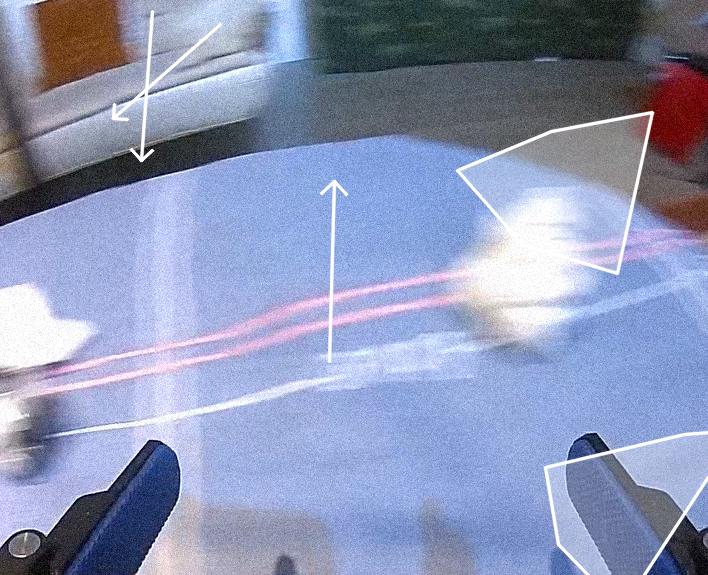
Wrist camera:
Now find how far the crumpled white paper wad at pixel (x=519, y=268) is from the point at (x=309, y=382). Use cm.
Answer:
Roughly 11.6 centimeters in a straight line.
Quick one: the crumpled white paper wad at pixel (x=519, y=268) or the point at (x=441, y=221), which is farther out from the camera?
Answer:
The point at (x=441, y=221) is further.
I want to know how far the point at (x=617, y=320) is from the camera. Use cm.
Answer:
About 24.8 centimeters from the camera.
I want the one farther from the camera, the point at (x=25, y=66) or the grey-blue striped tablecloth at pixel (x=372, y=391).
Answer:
The farther one is the point at (x=25, y=66).
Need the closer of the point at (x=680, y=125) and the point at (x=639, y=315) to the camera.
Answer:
The point at (x=639, y=315) is nearer the lens.
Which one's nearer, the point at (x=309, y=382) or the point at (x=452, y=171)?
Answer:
The point at (x=309, y=382), by the look of it.
